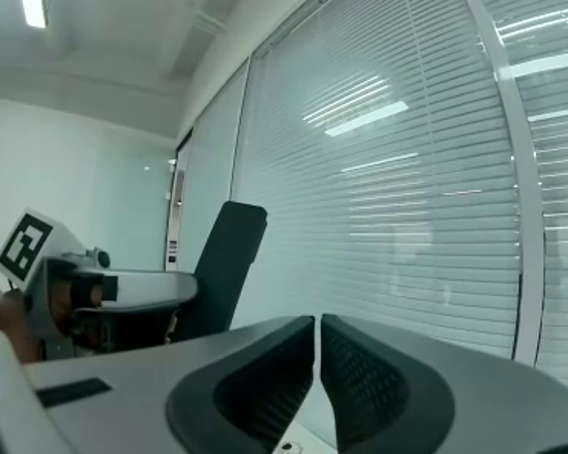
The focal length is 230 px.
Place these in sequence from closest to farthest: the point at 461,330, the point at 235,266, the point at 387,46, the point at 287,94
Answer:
the point at 235,266
the point at 461,330
the point at 387,46
the point at 287,94

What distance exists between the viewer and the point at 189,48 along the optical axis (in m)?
2.337

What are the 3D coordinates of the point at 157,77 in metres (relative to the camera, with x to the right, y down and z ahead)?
(-1.740, -1.906, 2.597)

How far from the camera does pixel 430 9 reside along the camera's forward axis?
366 mm

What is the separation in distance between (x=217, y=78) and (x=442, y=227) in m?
1.918

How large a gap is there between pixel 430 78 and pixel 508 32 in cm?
19.9

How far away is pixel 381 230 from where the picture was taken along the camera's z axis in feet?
1.580

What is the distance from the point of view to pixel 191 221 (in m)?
1.634

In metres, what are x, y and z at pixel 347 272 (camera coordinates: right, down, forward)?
(0.153, 0.113, 0.549)

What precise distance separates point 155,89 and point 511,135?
351.8 centimetres

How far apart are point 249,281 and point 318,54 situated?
2.966ft

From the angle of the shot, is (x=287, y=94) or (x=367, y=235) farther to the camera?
(x=287, y=94)

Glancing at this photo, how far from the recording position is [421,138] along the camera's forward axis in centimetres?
41.0

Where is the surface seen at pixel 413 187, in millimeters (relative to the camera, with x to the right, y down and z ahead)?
(265, -79, 424)

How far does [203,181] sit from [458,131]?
144.2 cm

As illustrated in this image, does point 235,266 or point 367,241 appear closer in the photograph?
point 235,266

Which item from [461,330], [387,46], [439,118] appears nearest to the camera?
[461,330]

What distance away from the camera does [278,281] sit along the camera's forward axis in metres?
0.766

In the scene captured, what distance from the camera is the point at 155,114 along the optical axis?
2.630 metres

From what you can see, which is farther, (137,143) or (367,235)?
(137,143)

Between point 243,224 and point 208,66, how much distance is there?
2.528 meters

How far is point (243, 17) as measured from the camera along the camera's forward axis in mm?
1463

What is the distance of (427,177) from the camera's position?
400 mm
